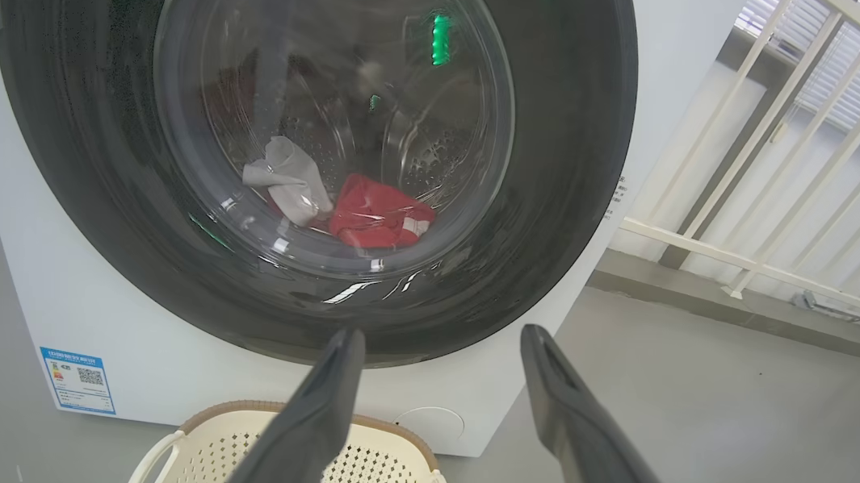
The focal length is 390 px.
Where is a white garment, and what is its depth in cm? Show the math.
Position in the image: (284, 172)
Edges: (264, 159), (330, 212)
Size in pixels = sqrt((330 - 264)^2 + (212 - 159)^2) = 85 px
Physical size ≈ 9.7 cm
Depth = focal length * physical size / size in pixels = 390 * 9.7 / 85 = 44.5 cm
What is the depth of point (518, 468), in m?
0.698
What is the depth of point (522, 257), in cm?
38.9
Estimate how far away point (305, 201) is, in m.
0.464
